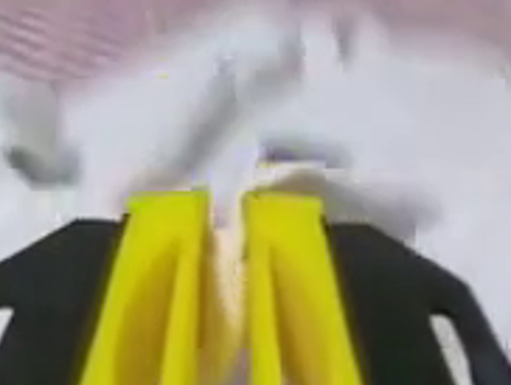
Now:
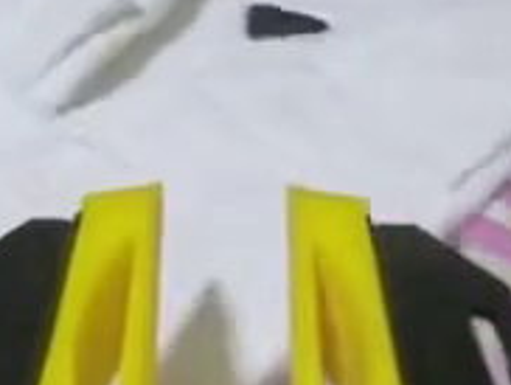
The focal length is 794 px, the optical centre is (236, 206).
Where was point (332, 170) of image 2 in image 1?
hidden
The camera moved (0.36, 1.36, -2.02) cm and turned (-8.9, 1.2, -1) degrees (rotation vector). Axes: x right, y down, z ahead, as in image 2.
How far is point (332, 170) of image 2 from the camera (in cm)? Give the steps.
In image 1: hidden, so can't triangulate
Estimated depth: about 38.7 cm
